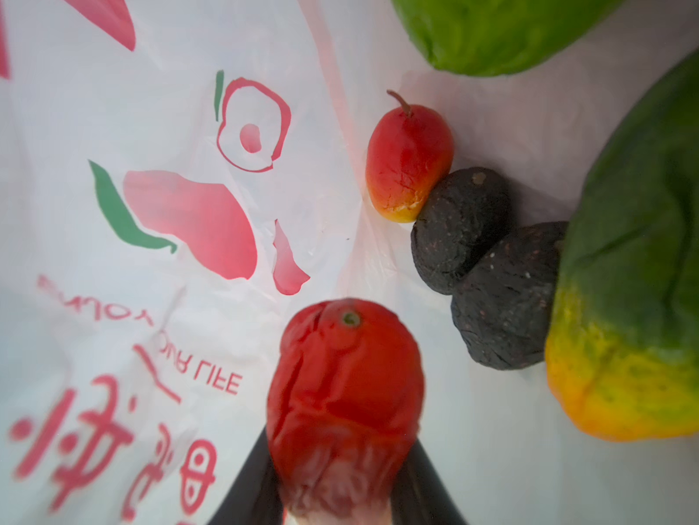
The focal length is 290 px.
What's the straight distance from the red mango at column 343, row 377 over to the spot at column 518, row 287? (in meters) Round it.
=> 0.10 metres
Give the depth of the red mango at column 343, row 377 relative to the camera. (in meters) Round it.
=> 0.07 metres
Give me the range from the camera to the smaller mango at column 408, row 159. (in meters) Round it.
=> 0.17 metres
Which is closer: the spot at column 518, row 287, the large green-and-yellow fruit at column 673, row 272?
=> The large green-and-yellow fruit at column 673, row 272
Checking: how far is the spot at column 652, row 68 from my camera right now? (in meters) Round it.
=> 0.09 metres
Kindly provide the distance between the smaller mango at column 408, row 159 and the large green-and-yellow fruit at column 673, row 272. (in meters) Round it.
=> 0.12 metres
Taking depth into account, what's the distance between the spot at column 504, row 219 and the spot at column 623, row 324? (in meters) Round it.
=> 0.08 metres
